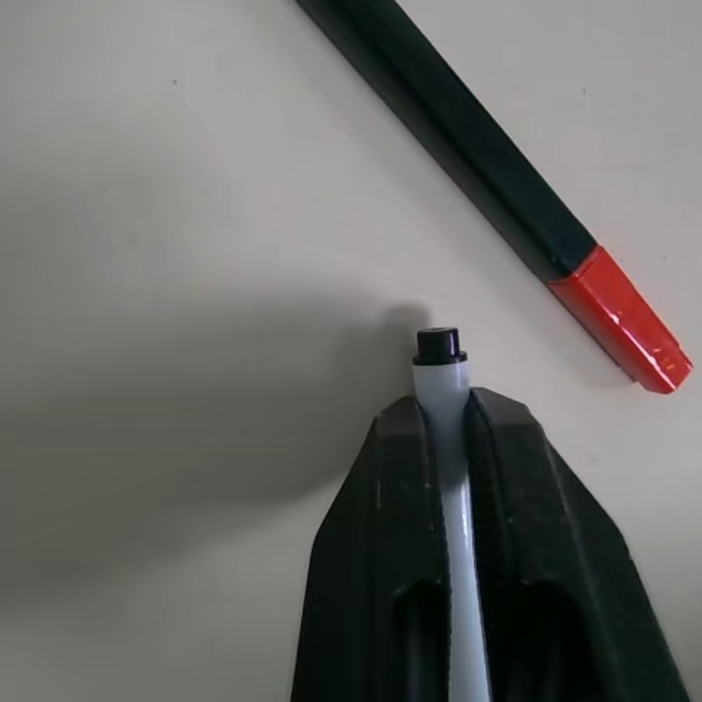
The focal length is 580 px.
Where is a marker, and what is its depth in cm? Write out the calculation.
Location: (376, 32)
Endpoints: (475, 204), (526, 160)
Span in pixels = sqrt((526 - 475)^2 + (204 - 160)^2) = 67 px
Real span ≈ 1.1 cm
Depth = focal length * real span / span in pixels = 580 * 1.1 / 67 = 9.5 cm
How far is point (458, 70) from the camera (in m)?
0.099
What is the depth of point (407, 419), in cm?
8.4
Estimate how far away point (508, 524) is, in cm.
6.5
